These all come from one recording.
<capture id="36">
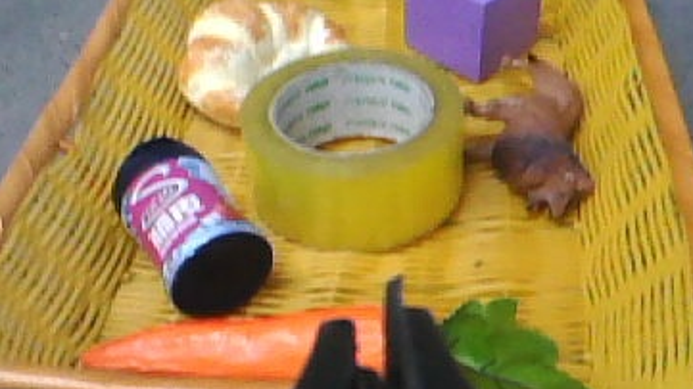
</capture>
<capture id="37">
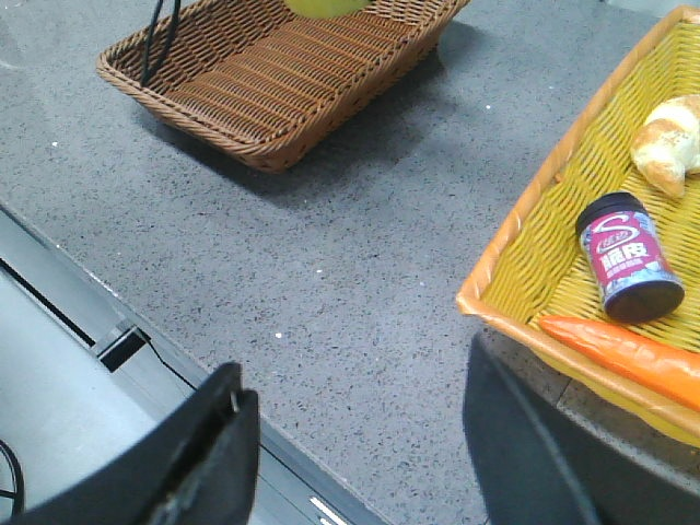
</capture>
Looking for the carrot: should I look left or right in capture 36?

Left

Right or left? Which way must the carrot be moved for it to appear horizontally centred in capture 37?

Left

